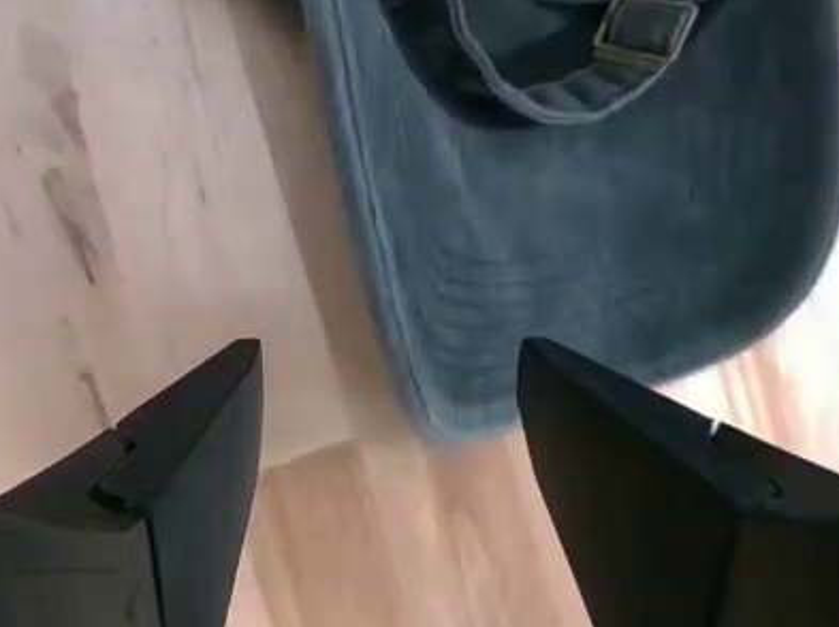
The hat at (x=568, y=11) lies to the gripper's right.
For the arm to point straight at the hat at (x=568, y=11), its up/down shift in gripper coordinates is 50 mm up.
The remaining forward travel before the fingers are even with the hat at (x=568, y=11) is 104 mm.
